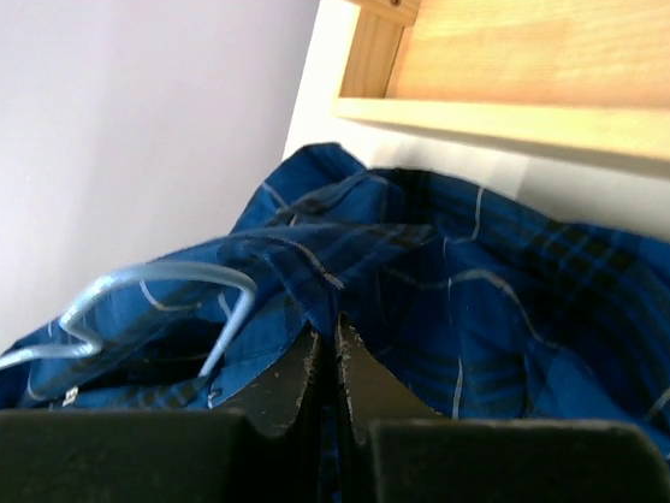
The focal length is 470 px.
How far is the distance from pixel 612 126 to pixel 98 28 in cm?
70.2

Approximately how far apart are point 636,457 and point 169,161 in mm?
772

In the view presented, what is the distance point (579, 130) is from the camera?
188 millimetres

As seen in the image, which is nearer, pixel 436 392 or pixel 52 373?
pixel 436 392

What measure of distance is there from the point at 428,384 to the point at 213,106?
2.113 ft

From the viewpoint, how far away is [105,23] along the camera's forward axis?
660 millimetres

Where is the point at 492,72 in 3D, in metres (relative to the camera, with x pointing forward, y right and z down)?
(0.312, 0.105, -0.119)

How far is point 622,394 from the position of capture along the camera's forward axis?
6.45 inches

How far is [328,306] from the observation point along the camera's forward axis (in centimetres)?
14.0

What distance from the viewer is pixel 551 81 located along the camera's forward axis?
265 millimetres

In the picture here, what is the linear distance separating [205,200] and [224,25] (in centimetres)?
26.8

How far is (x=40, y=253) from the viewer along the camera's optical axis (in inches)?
27.58

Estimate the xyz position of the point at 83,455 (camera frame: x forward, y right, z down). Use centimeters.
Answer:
(3.2, -1.7, 1.4)

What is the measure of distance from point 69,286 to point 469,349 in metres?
0.706

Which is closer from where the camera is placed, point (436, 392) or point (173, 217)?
point (436, 392)

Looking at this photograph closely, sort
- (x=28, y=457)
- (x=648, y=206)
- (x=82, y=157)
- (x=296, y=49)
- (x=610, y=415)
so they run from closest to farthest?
(x=28, y=457)
(x=610, y=415)
(x=648, y=206)
(x=82, y=157)
(x=296, y=49)

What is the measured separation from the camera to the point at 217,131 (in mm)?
751

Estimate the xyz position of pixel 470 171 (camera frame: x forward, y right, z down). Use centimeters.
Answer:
(32.2, 9.3, -5.5)

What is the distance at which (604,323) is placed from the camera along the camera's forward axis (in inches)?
7.07

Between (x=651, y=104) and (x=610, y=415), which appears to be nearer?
(x=610, y=415)

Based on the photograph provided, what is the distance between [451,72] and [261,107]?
0.471 metres

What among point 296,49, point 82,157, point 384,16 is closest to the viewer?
point 384,16

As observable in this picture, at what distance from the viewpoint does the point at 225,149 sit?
0.763m
